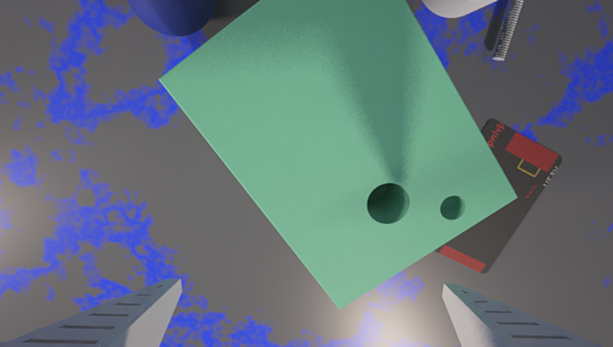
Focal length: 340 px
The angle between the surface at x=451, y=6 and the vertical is 0 degrees.
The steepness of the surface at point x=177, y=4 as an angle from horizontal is 37 degrees.
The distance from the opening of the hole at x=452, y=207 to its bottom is 7 millimeters.
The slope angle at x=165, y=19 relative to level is 50 degrees.
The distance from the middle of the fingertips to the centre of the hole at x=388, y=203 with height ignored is 37 millimeters.
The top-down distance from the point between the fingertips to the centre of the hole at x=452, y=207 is 59 millimeters.
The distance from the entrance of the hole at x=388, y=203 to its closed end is 31 millimeters.
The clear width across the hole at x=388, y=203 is 17 millimeters.
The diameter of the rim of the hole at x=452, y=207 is 10 millimeters.
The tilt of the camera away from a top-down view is 14 degrees.
